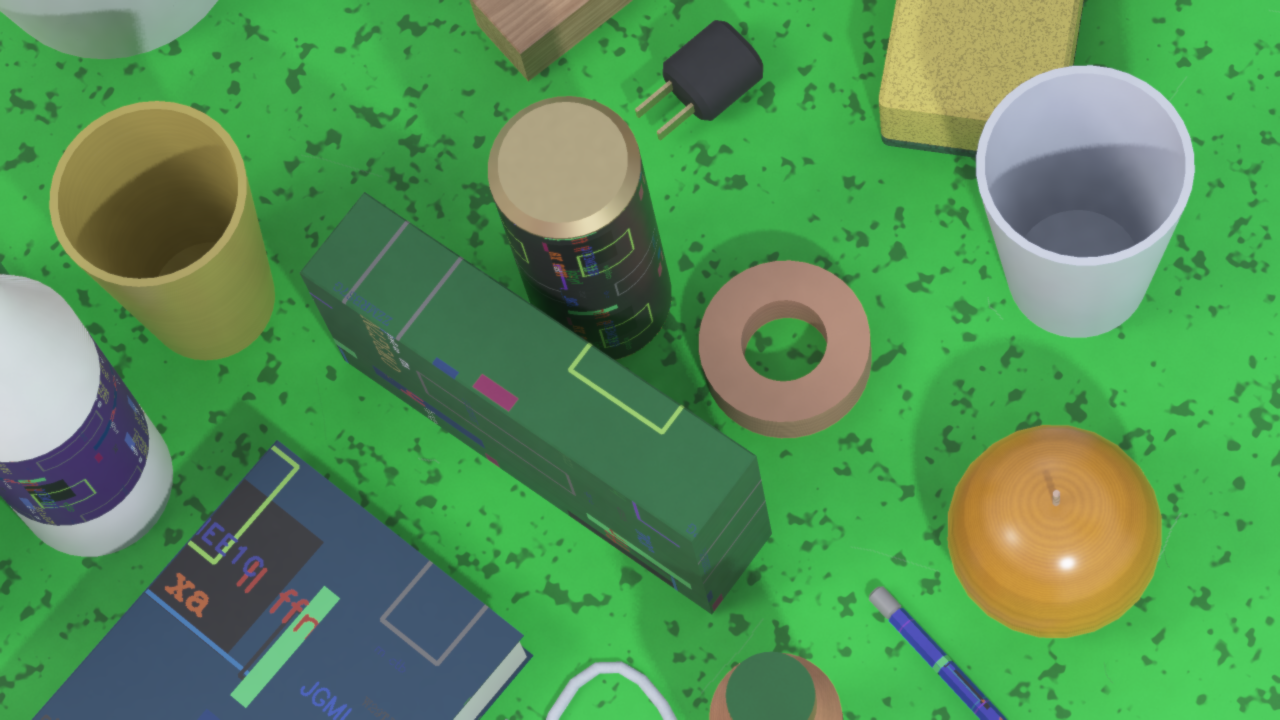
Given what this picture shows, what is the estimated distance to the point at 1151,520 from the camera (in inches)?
47.79

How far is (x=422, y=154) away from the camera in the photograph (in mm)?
1344

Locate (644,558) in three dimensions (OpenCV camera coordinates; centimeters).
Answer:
(0.2, 7.2, 126.3)

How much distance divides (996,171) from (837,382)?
0.332 feet

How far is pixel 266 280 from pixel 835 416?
21.9 centimetres

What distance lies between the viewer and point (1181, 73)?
1.326m

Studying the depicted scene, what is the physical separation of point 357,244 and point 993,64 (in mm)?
249

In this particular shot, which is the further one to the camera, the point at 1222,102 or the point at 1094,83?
the point at 1222,102

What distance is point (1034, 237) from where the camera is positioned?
51.36 inches

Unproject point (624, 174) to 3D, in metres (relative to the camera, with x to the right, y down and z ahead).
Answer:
(-0.005, -0.063, 1.187)

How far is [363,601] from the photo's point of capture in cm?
125.5

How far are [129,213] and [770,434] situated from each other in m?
0.252

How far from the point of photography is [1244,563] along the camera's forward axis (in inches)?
49.56

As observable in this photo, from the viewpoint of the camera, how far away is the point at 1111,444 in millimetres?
1225

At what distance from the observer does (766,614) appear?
1.269 m
